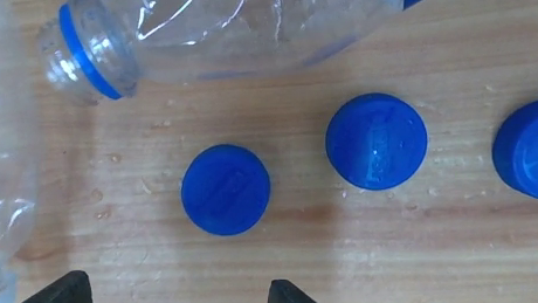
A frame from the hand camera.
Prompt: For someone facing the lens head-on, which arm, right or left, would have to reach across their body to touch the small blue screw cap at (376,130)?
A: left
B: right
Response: B

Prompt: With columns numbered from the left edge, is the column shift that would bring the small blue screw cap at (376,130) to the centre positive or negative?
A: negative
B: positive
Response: A

